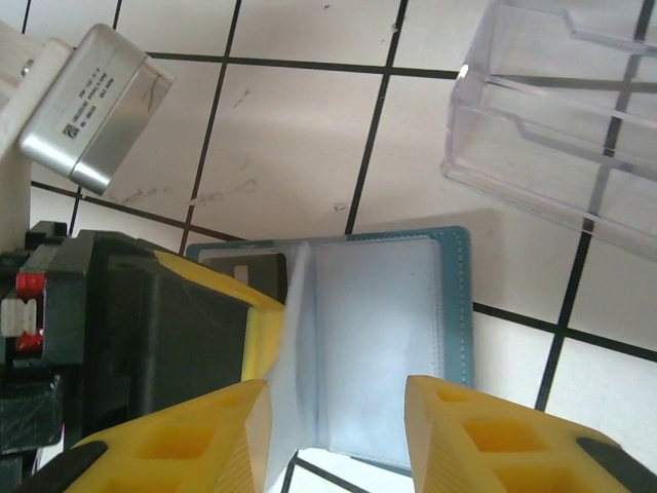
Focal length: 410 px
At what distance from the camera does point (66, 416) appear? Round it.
4 inches from the camera.

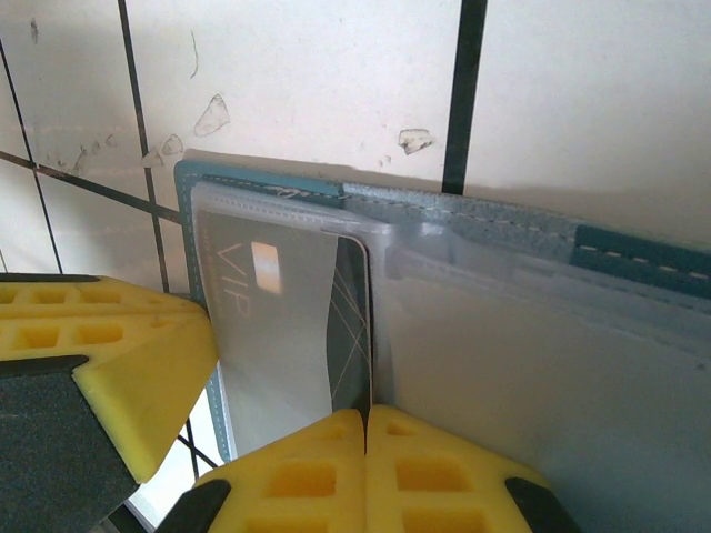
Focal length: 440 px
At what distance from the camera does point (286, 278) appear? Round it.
4 inches from the camera.

